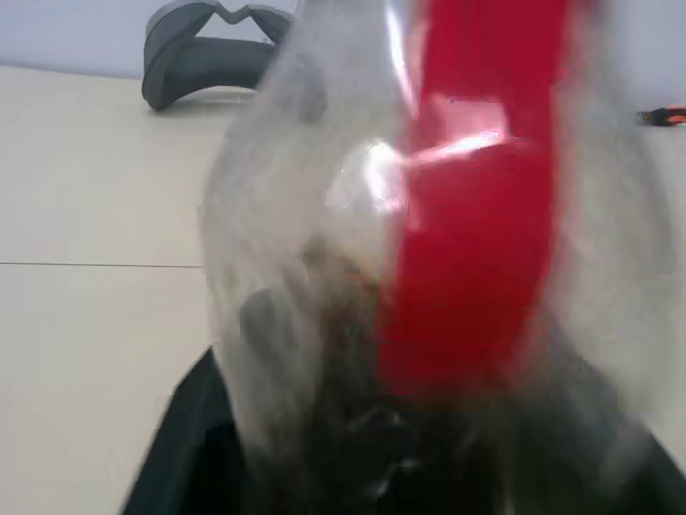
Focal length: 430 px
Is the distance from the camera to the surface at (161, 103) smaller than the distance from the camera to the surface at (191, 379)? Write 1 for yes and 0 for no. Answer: 0
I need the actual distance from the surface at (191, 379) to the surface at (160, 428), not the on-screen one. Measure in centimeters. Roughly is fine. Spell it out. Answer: One centimetre
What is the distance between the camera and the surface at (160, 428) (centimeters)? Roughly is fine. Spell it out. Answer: Seven centimetres
